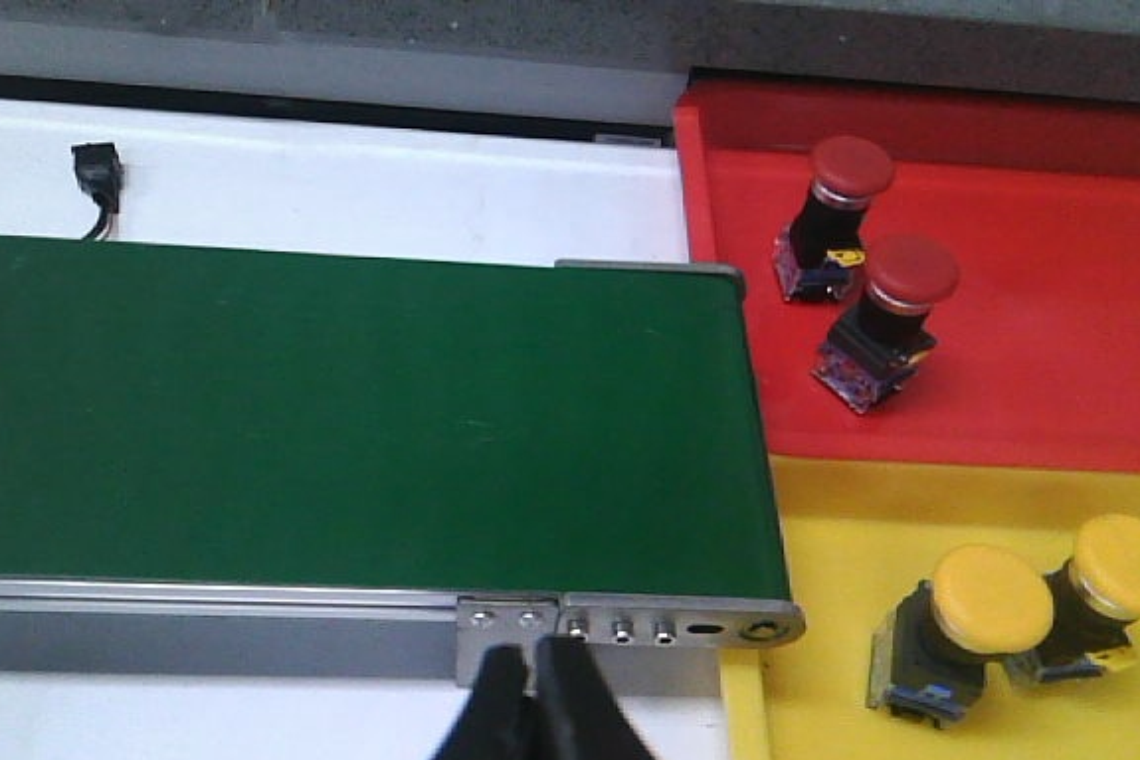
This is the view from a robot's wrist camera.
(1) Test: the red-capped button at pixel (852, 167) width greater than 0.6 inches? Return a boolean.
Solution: True
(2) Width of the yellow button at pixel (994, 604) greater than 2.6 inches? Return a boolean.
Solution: False
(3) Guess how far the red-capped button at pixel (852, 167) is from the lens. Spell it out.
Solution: Seventeen inches
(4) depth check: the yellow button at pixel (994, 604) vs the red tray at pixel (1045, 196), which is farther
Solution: The red tray
